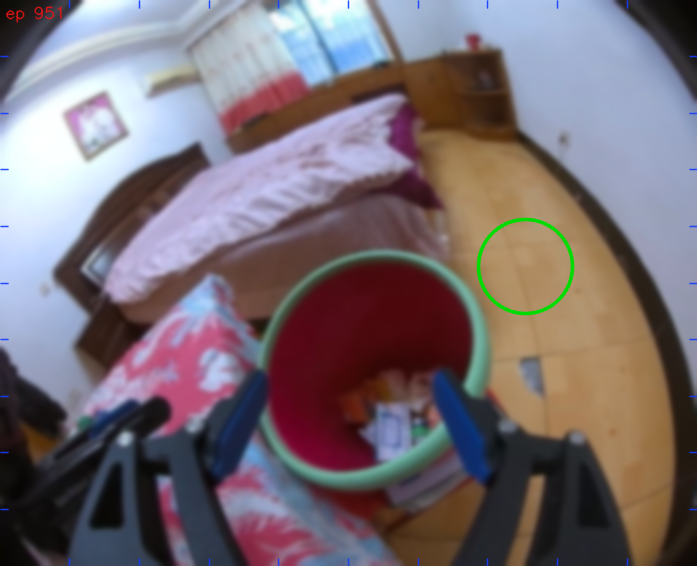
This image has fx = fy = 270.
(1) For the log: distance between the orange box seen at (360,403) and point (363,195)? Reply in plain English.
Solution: Around 0.462 m, point to point.
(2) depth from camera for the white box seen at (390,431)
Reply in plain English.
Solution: Looks like 0.343 m.
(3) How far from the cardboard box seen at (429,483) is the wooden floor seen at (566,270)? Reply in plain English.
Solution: roughly 0.892 m
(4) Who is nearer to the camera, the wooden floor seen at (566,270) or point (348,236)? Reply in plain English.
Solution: Closer: point (348,236)
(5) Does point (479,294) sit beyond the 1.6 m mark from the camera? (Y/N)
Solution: N
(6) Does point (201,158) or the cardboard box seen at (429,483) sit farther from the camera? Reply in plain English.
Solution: point (201,158)
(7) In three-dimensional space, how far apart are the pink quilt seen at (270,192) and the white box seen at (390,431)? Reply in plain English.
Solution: I'd say 0.705 m.
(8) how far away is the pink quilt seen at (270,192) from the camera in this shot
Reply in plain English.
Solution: 0.728 m from the camera.
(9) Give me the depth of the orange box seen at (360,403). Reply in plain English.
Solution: Around 0.385 m.
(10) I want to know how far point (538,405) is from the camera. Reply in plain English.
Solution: It's 0.536 m away.
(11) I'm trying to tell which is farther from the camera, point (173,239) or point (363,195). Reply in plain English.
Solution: point (173,239)
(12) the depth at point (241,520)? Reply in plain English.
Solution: I'd say 0.136 m.
